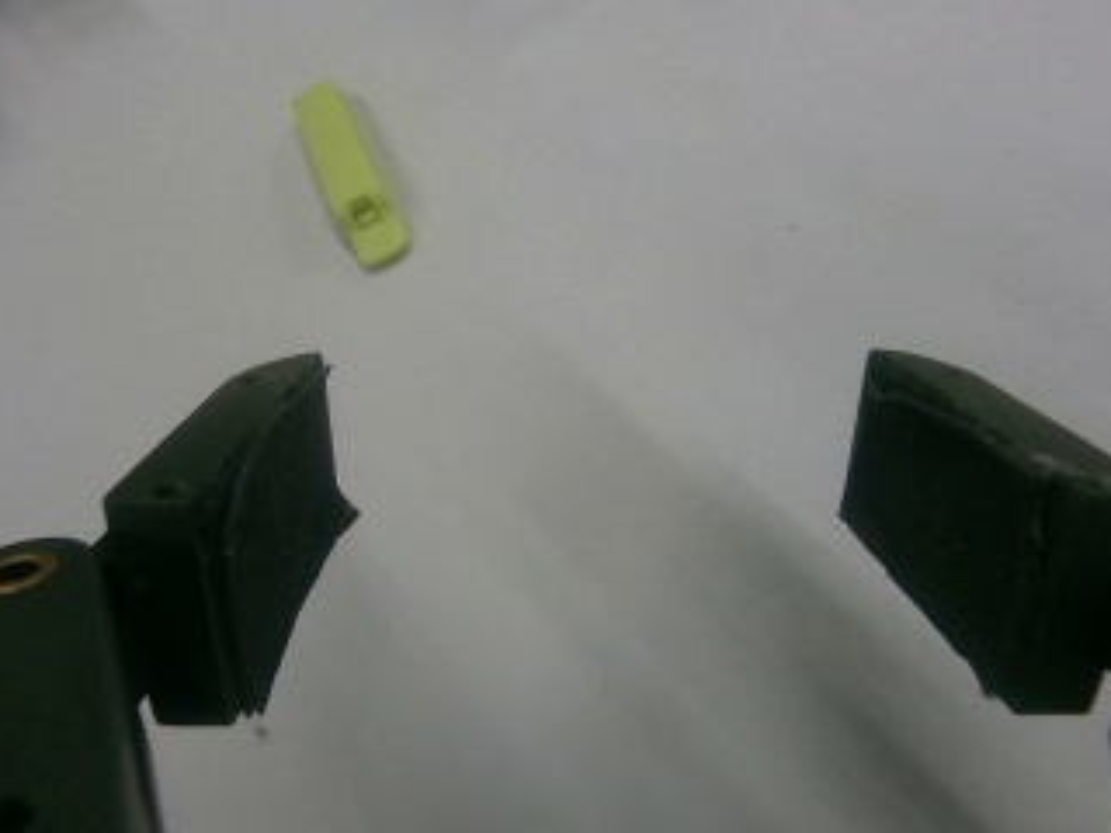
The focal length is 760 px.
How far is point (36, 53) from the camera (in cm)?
26.9
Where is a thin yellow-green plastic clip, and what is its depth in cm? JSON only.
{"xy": [355, 192], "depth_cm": 17.9}
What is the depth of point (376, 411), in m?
0.162
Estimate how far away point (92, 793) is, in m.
0.048
